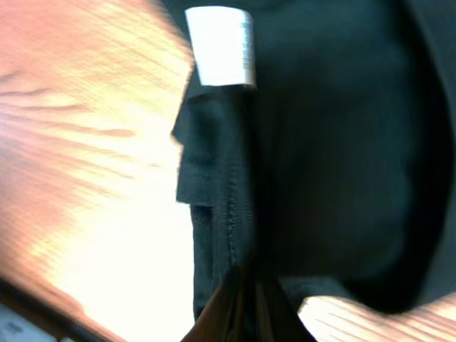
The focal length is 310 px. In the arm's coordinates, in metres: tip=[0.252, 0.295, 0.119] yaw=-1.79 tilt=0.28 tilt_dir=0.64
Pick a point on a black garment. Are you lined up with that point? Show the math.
Black garment: at (370, 169)
Spot straight below the gripper: (290, 175)
Gap right in the image ~ 0.054 m
Gap up in the image ~ 0.007 m
Image right, in the arm's axes = (cos(yaw), sin(yaw)) = (cos(-1.79), sin(-1.79)) = (-0.217, -0.976)
Image up, in the arm's axes = (-sin(yaw), cos(yaw)) = (0.976, -0.217)
Move = gap right * image right + gap up * image up = 0.054 * (-0.217, -0.976) + 0.007 * (0.976, -0.217) = (-0.005, -0.054) m
Goal = tip + move = (0.252, 0.295) + (-0.005, -0.054) = (0.247, 0.241) m
Length of the move = sqrt((-0.005)**2 + (-0.054)**2) = 0.054 m
Lined up (within 0.02 m)? 0.054 >= 0.02, so no
